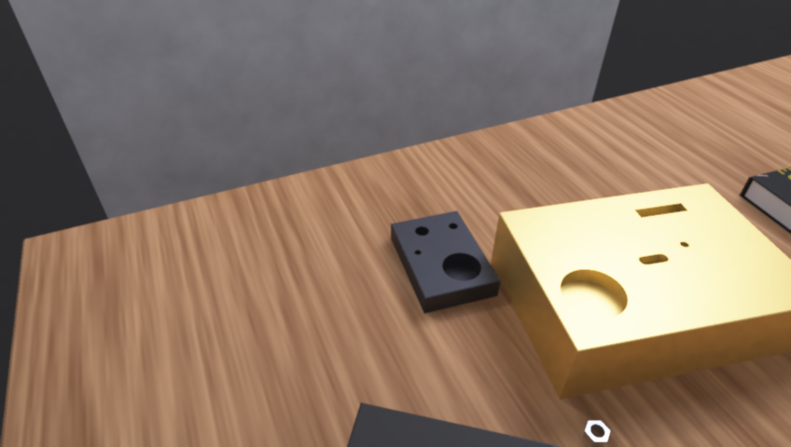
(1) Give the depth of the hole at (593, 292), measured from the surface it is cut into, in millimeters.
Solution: 9
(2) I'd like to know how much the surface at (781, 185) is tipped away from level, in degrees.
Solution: 0
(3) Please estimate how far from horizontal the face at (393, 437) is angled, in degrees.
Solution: 0
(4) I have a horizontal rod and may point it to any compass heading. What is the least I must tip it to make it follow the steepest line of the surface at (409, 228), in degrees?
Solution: 0
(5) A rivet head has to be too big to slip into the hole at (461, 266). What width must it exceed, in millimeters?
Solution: 22
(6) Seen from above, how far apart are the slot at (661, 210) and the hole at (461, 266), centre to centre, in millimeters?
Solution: 115
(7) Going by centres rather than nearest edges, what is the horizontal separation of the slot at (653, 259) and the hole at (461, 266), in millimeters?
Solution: 97
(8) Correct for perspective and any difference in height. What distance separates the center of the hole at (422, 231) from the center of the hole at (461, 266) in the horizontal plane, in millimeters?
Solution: 37
